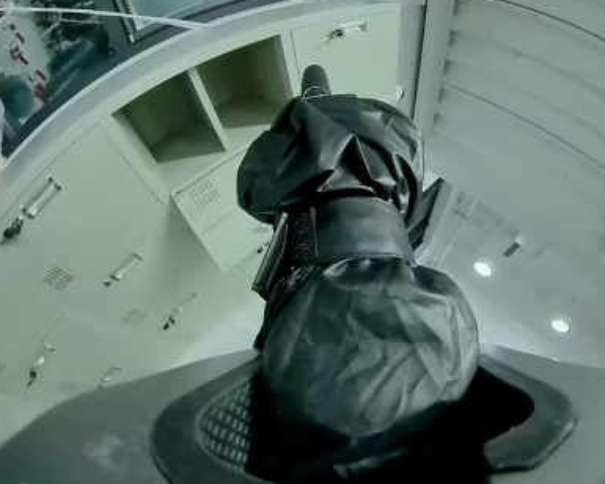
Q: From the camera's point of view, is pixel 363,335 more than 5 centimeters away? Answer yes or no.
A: Yes.
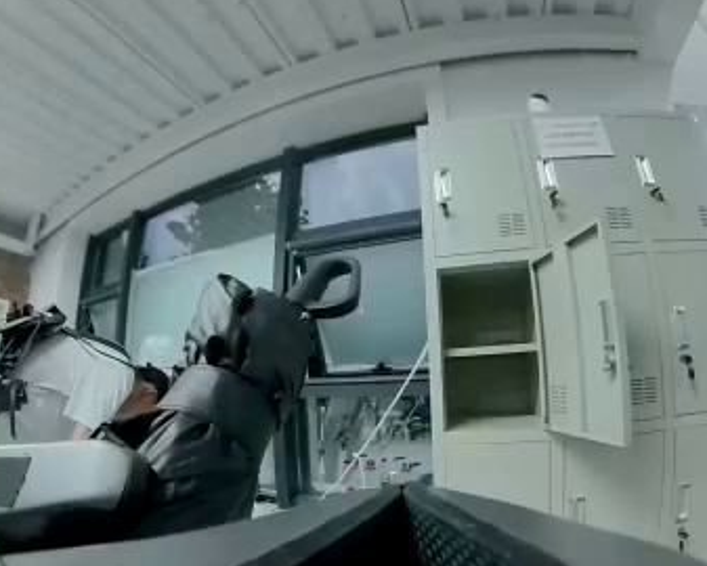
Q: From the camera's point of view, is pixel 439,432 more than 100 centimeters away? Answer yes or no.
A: No.
